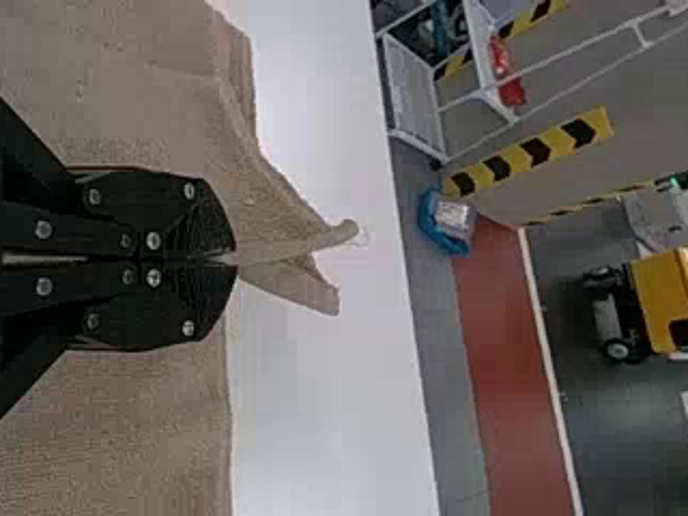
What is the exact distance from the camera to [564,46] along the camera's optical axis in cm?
192.0

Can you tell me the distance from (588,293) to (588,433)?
49.05 inches

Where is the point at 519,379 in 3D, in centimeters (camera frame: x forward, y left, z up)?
(239.1, -93.1, -64.5)

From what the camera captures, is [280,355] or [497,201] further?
[497,201]

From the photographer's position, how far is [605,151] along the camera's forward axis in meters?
1.931

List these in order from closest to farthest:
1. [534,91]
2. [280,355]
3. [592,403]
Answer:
1. [280,355]
2. [534,91]
3. [592,403]

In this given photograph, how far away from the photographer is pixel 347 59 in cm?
52.7

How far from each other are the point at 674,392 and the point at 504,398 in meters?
3.959

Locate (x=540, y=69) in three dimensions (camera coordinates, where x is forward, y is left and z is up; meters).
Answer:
(1.967, -0.868, 0.830)

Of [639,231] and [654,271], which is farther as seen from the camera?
[639,231]

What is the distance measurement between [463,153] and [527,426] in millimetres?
1428

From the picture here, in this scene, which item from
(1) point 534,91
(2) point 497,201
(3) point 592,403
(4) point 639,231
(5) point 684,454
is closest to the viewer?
(1) point 534,91

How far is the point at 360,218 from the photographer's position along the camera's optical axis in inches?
18.14

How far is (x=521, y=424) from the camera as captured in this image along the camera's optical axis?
228.0 cm

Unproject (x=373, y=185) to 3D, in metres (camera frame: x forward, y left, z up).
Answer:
(0.492, -0.032, 0.076)

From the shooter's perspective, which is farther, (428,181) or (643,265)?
(643,265)

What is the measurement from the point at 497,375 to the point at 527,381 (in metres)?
0.344

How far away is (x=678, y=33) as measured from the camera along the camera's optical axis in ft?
5.164

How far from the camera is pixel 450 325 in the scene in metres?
2.081

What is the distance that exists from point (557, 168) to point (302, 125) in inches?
76.51

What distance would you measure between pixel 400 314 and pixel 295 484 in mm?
190

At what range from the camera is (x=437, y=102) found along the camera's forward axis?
2.336 meters

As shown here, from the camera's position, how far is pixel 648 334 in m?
3.244
